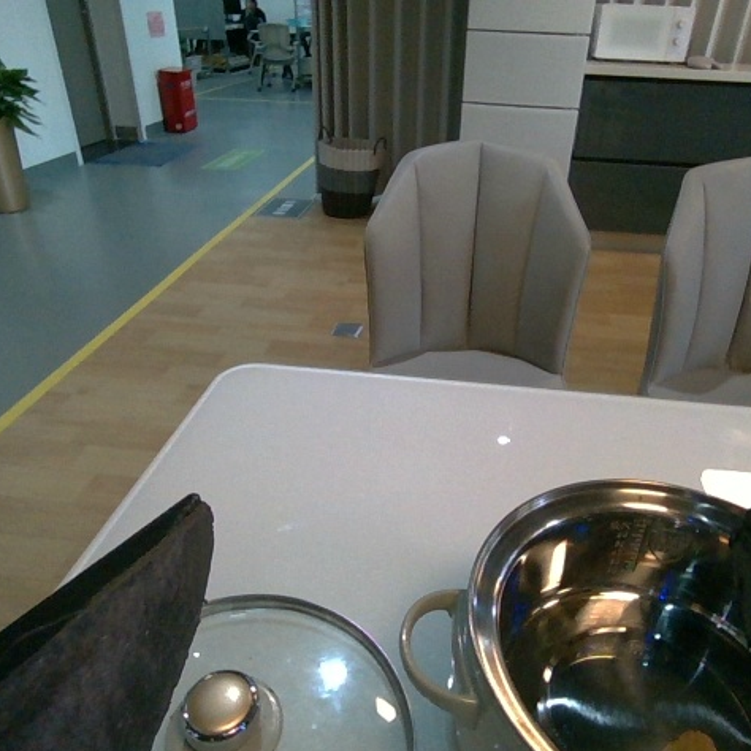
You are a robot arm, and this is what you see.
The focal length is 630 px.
What side-to-side motion aligns the claw with the lid near (278, 697)? Roughly is fine. left by 10 centimeters
Would a 10 centimeters advance of the TCP along its approach vector fall short of the lid near (278, 697)? True or false? true
How much up-down offset separates the lid near (278, 697) from the TCP's approach line in the tool frame? Roughly is fine. down by 34 centimeters
